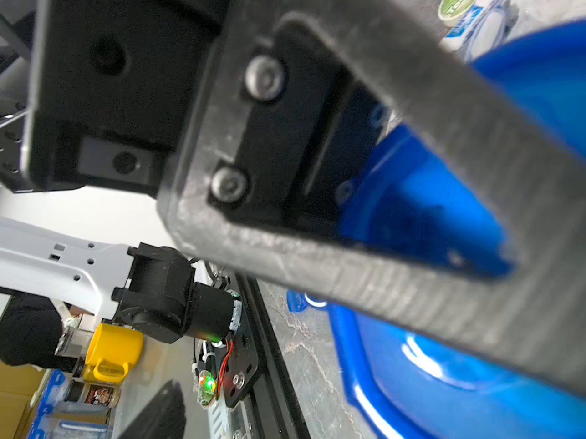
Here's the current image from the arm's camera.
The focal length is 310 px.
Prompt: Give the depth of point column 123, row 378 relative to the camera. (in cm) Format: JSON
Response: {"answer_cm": 63.6}

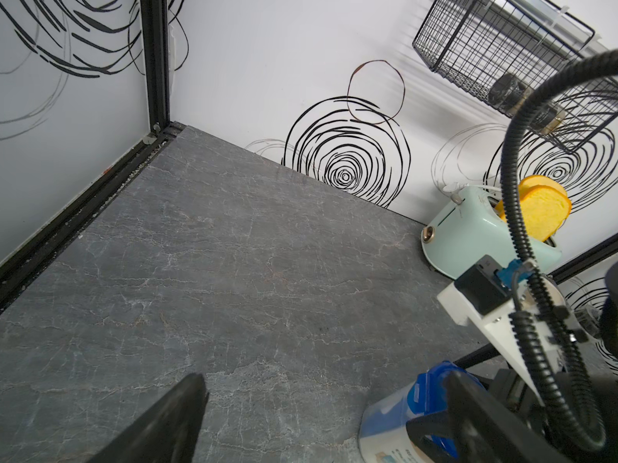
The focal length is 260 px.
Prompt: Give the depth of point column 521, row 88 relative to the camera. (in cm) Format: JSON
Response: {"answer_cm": 34.3}

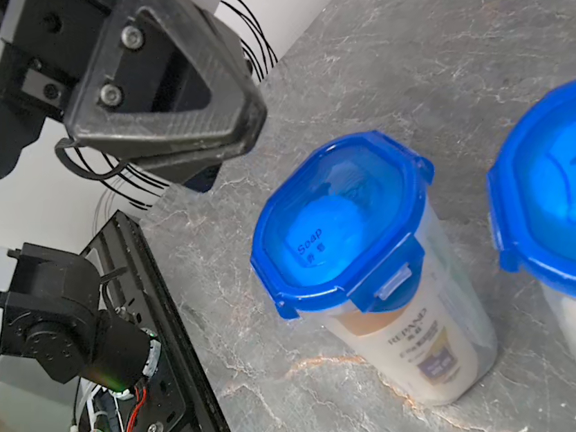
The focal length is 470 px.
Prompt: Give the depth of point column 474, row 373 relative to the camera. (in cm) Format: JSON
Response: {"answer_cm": 25.7}

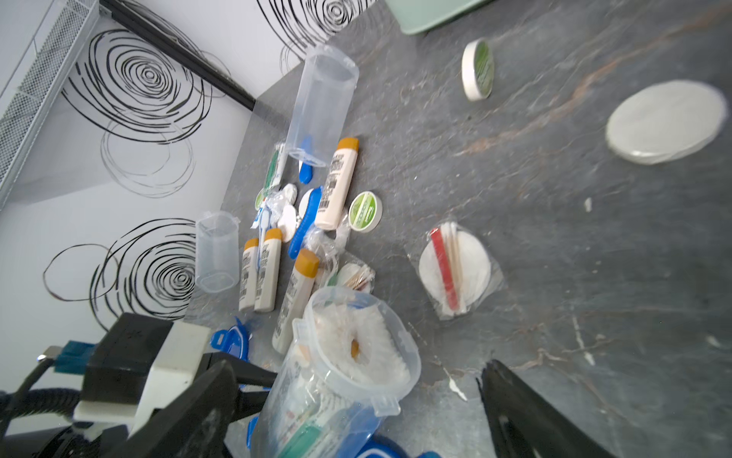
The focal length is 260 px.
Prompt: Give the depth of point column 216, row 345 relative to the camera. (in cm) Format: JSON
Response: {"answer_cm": 44.5}

